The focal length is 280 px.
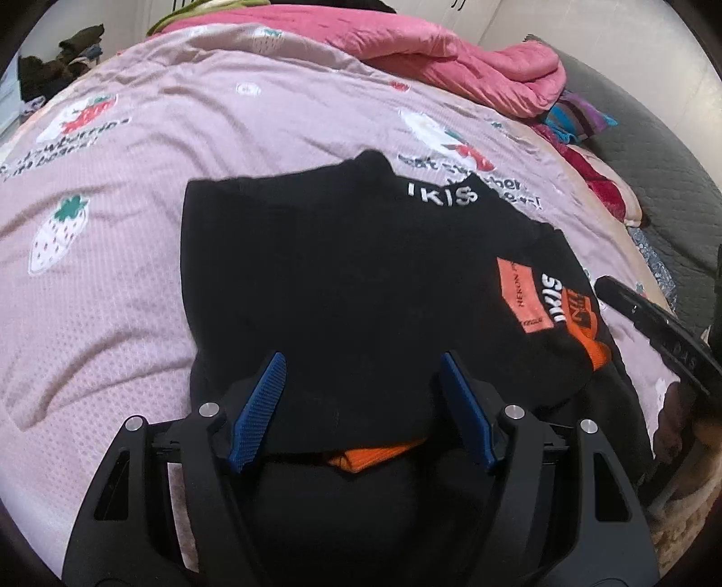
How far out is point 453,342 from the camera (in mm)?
147

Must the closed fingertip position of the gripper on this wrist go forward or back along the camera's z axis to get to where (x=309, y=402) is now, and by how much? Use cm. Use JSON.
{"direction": "back", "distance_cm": 2.9}

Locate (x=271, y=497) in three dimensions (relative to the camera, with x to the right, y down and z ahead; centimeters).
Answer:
(-3.6, 8.4, 8.3)

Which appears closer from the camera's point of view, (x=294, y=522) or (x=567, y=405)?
(x=294, y=522)

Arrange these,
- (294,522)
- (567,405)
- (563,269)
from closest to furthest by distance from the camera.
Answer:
(294,522) < (567,405) < (563,269)

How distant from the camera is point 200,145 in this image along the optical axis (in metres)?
0.19

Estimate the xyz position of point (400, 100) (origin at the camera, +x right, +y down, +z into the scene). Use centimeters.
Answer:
(6.9, -32.7, 40.4)

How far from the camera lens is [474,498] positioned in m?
0.11

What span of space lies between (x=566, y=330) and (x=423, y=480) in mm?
167

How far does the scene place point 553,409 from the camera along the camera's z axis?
145 millimetres

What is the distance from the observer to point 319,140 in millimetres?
249

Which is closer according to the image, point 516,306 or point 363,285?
point 363,285

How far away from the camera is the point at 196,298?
0.12 m

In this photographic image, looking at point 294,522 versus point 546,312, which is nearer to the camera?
point 294,522

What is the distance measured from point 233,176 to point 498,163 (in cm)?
39.7

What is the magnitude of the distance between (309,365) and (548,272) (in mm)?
242

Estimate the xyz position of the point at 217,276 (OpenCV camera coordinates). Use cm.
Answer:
(-7.1, -0.5, 12.6)

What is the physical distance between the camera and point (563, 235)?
0.29 meters

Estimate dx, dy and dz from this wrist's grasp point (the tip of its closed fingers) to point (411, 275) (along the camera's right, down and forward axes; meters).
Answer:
(0.032, -0.042, 0.041)

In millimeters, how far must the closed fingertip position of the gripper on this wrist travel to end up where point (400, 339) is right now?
23

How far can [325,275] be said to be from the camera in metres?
0.15

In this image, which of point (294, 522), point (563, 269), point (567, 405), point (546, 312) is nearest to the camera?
point (294, 522)

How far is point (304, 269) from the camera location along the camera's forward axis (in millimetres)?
147

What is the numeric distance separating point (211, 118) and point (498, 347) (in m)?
0.32

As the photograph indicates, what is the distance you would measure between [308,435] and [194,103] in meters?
0.34

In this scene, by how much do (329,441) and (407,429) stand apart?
32mm

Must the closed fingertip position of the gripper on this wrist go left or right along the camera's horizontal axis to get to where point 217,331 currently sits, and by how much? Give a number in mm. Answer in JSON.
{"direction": "left", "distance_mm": 63}
